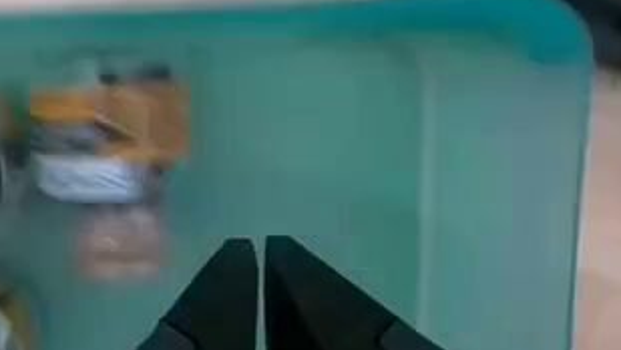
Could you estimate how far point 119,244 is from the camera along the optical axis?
0.177 m

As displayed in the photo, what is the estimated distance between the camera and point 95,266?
0.585 feet

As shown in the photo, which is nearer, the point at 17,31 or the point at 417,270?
the point at 17,31

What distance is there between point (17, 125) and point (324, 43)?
0.092 metres

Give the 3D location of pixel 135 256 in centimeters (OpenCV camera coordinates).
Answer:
(-4.9, 2.3, 18.0)

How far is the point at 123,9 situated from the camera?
0.591 ft

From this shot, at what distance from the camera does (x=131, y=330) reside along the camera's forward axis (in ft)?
0.640

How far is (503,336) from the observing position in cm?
22.3

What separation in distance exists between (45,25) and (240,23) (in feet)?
0.184

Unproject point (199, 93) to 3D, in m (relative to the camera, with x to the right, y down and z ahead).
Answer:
(-0.032, -0.024, 0.186)

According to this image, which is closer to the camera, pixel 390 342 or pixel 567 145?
pixel 390 342

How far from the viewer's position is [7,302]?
0.573 ft

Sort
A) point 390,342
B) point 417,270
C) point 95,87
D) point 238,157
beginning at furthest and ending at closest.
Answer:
point 417,270 > point 238,157 > point 95,87 > point 390,342

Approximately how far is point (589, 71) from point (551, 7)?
3.3 centimetres

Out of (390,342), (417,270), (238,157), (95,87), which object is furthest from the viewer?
(417,270)

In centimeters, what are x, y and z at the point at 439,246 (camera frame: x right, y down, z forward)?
(3.8, 2.2, 21.3)

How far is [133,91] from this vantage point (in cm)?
16.1

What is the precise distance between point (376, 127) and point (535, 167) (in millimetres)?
49

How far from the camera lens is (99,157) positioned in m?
0.158

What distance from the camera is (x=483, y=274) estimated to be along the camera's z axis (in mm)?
217

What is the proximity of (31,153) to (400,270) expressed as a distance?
118 mm

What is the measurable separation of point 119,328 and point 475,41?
135 mm

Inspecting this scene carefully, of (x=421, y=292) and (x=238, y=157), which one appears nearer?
(x=238, y=157)
